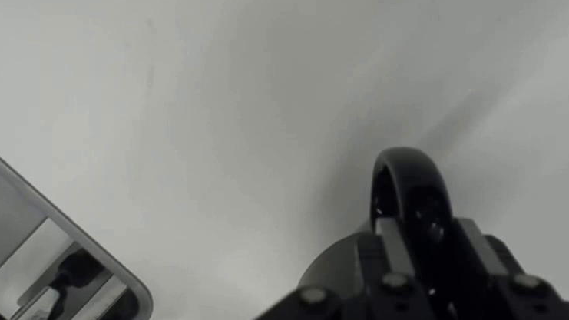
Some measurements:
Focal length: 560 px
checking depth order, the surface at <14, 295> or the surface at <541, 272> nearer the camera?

In this photo, of the surface at <14, 295> and the surface at <541, 272>, the one closer to the camera is the surface at <541, 272>.

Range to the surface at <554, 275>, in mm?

The surface at <554, 275> lies at roughly 295 millimetres from the camera.

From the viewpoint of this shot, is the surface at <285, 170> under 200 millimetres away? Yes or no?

No.

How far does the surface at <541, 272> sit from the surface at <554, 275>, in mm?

The 3D distance between the surface at <554, 275> and the surface at <541, 272> comes to 7 millimetres.

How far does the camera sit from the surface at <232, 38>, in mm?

The scene depth at the surface at <232, 38> is 286 millimetres.

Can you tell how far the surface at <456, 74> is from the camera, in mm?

From the look of it, the surface at <456, 74> is 275 millimetres from the camera.

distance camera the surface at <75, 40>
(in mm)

The surface at <75, 40> sits 298 millimetres from the camera.

